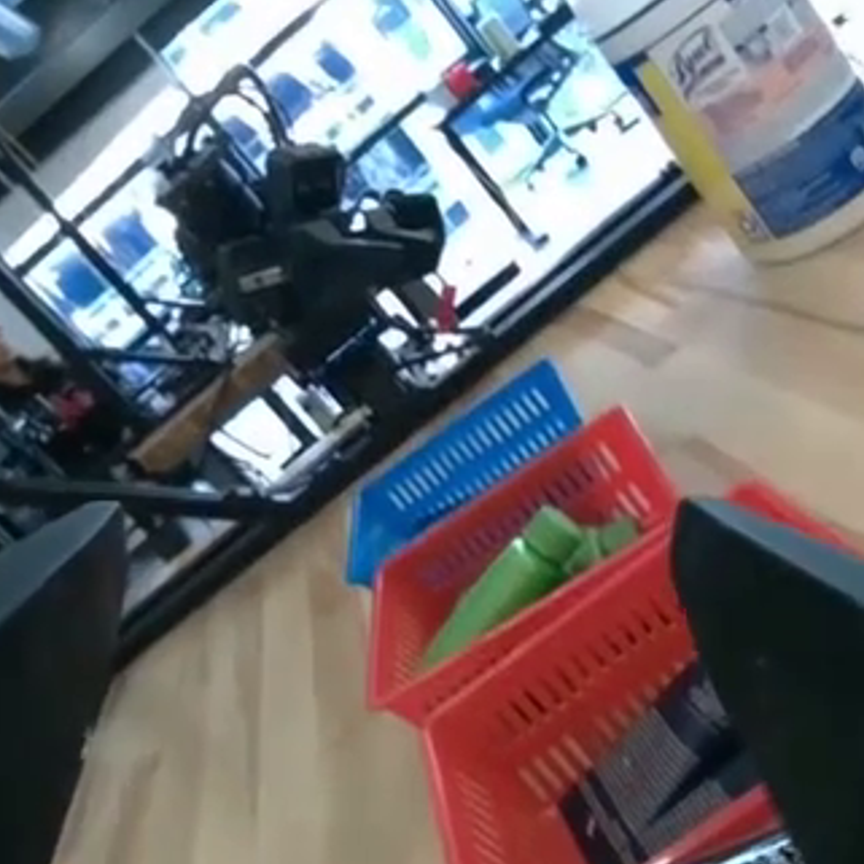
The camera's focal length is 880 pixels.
fingers to the red basket at x=596, y=475 how far
Report lengths in mm. Answer: Approx. 340 millimetres
How far does the hand have to reach forward to get level with the blue basket at x=523, y=418 (mm)? Answer: Approx. 408 millimetres
In this picture, the blue basket at x=523, y=418 is left of the gripper or right? Answer: Right
